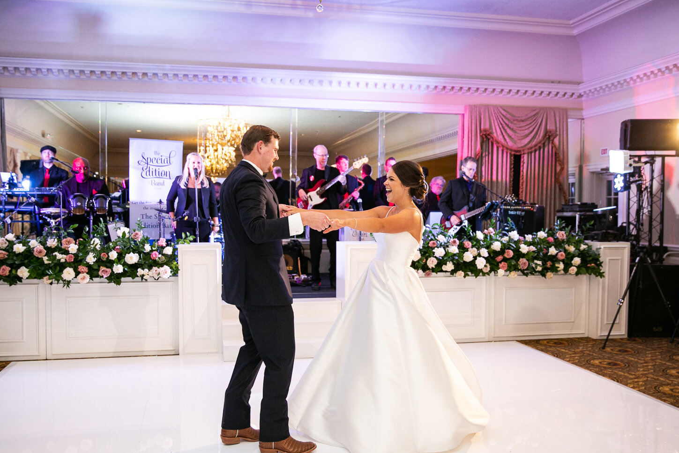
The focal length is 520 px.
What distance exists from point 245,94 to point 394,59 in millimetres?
2501

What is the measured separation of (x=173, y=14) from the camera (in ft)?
25.9

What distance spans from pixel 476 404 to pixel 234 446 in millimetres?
1406

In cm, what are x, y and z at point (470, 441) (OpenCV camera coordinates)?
(76, 124, 302)

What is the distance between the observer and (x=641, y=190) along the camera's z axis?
6.18 m

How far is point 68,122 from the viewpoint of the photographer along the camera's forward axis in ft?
25.9

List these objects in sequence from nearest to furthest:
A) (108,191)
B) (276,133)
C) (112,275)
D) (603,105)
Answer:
(276,133), (112,275), (108,191), (603,105)

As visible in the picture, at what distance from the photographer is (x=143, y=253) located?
490 centimetres

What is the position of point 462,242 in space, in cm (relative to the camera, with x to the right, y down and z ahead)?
(129, 17, 550)

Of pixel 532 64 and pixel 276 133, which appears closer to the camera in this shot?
pixel 276 133

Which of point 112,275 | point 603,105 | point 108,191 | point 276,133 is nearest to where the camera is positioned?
point 276,133

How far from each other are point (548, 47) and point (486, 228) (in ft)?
11.0

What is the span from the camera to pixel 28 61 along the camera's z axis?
7.44 m

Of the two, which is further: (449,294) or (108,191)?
(108,191)

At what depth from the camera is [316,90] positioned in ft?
27.8

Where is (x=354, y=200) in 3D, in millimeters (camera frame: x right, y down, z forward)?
(211, -364, 7402)

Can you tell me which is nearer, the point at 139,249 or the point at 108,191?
the point at 139,249

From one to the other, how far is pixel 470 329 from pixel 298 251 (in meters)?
3.00

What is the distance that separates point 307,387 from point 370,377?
42cm

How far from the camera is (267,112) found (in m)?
8.47

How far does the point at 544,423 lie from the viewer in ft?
10.9

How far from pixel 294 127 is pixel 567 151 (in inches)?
192

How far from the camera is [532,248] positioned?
5571 millimetres
